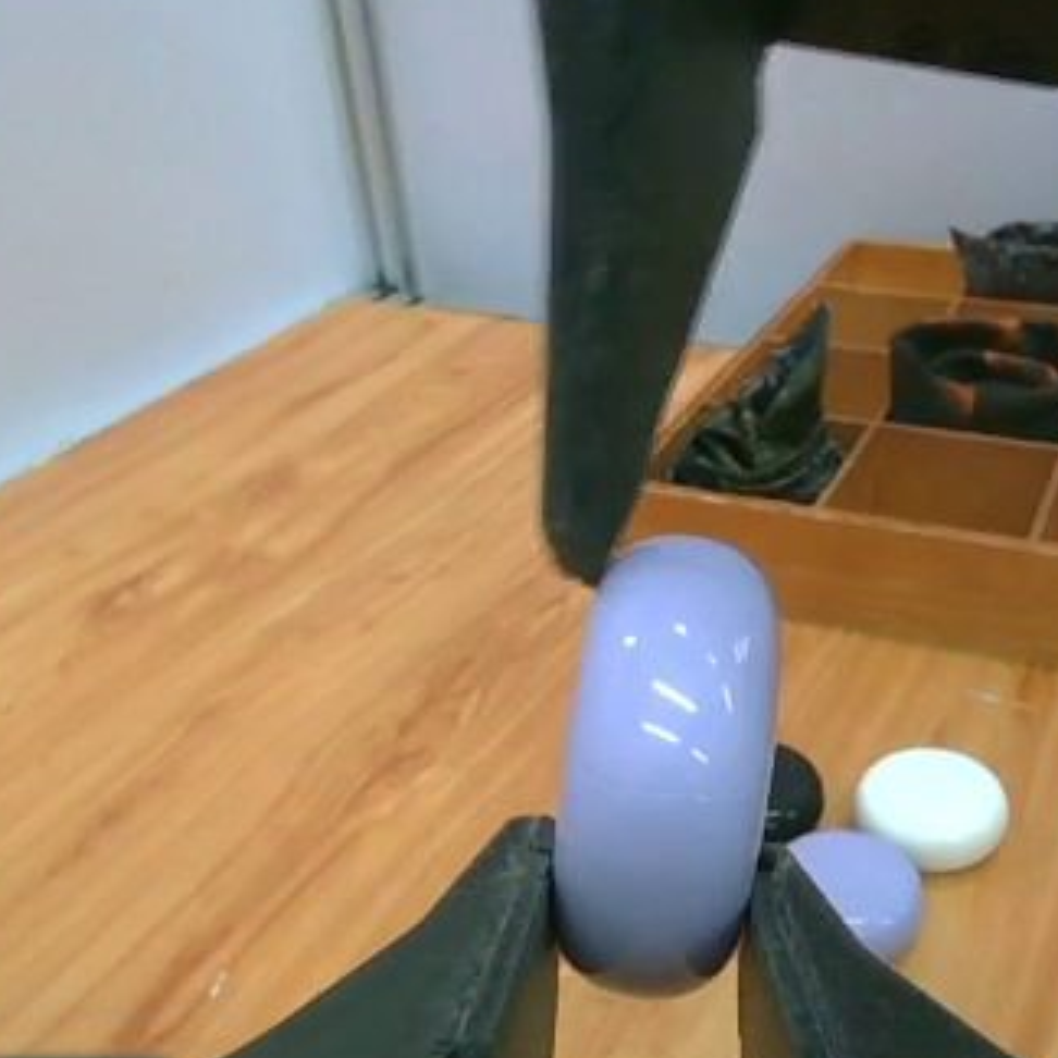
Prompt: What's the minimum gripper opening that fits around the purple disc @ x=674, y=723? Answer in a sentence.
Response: From the image, the width of the purple disc @ x=674, y=723 is estimated at 2.0 cm.

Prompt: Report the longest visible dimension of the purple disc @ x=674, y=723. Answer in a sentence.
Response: Tip to tip, the purple disc @ x=674, y=723 measures about 4.5 cm.

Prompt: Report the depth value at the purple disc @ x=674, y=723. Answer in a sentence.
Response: The purple disc @ x=674, y=723 has a depth from the camera of 11.9 cm.

